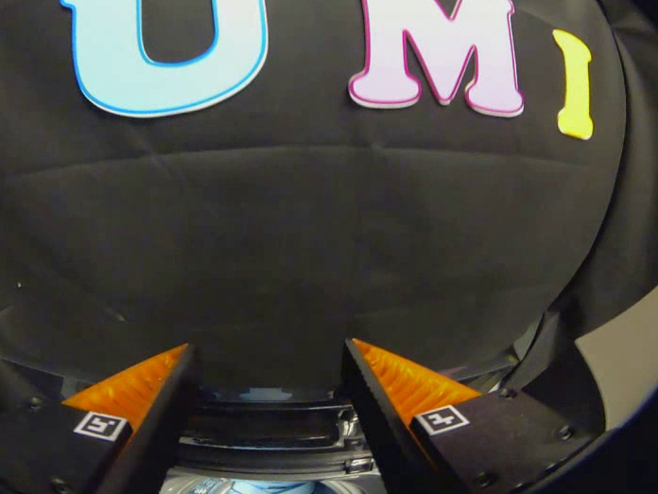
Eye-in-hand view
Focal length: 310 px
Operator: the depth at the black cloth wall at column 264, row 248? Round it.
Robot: 21 in.
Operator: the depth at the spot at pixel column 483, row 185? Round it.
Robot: 22 in.
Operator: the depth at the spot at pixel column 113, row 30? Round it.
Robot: 10 in.
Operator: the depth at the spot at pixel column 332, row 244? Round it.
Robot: 22 in.
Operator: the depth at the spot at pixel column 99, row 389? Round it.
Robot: 3 in.
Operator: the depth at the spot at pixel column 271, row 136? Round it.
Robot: 17 in.
